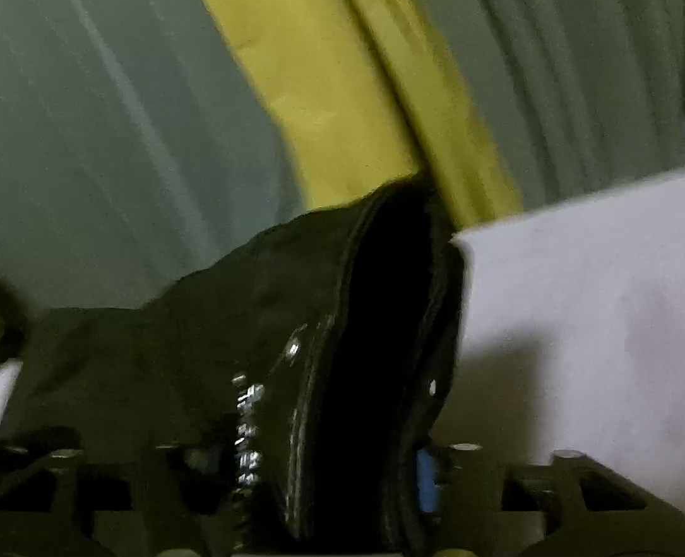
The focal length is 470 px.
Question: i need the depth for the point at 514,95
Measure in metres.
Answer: About 0.86 metres.

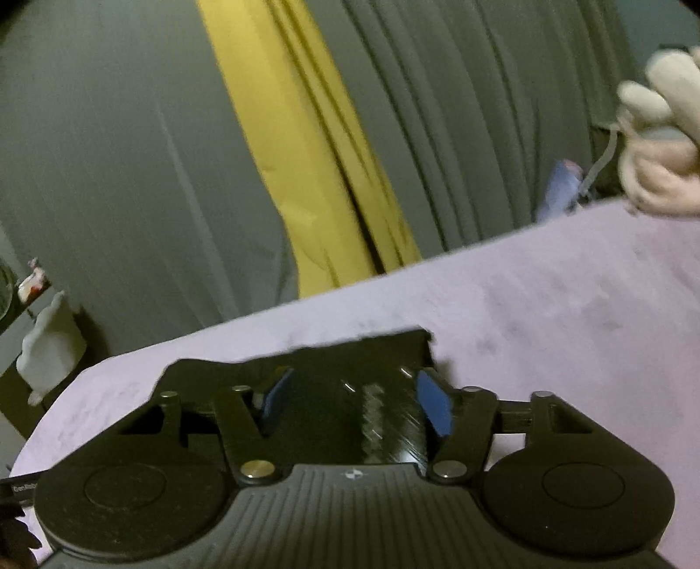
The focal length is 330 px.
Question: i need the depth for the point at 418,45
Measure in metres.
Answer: About 0.80 metres.

